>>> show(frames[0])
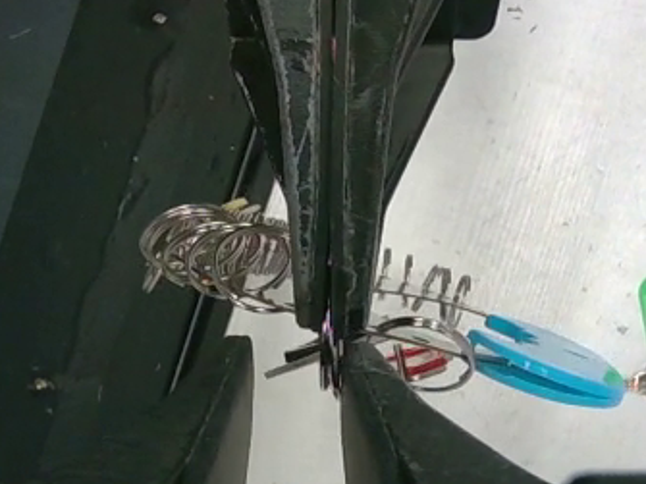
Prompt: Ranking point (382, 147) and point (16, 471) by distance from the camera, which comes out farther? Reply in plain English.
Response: Of the pair point (382, 147) and point (16, 471), the one farther out is point (16, 471).

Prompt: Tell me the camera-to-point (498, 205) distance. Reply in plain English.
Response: In this image, the depth of point (498, 205) is roughly 45.4 centimeters.

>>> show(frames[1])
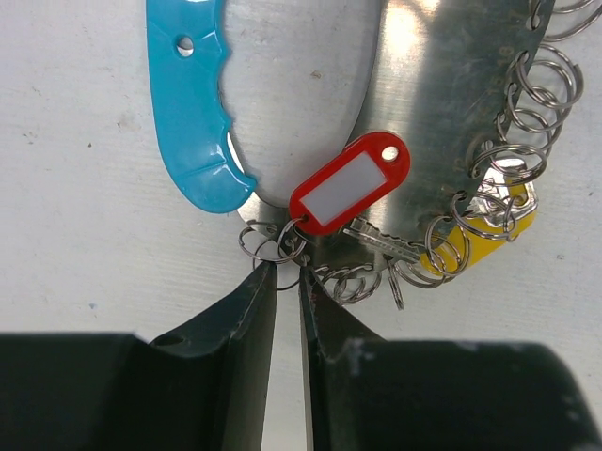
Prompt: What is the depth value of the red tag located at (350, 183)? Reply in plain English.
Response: Looking through the camera, the red tag located at (350, 183) is about 12.8 centimeters away.

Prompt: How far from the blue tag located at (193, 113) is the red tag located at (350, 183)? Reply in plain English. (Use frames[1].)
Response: The red tag located at (350, 183) and the blue tag located at (193, 113) are 6.1 centimeters apart.

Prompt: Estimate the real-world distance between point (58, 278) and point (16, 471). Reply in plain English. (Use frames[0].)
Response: Point (58, 278) and point (16, 471) sit about 12.4 centimeters from each other.

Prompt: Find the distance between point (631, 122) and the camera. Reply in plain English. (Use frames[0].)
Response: The distance between the lens and point (631, 122) is 45.0 centimeters.

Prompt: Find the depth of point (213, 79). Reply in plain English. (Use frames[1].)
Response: From where the picture was taken, point (213, 79) is about 12.6 centimeters away.

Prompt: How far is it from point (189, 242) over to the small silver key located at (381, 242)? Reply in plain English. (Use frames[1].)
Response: Straight-line distance, point (189, 242) to the small silver key located at (381, 242): 8.3 centimeters.

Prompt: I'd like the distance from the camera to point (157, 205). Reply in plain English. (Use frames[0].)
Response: The range from the camera to point (157, 205) is 47.5 centimeters.

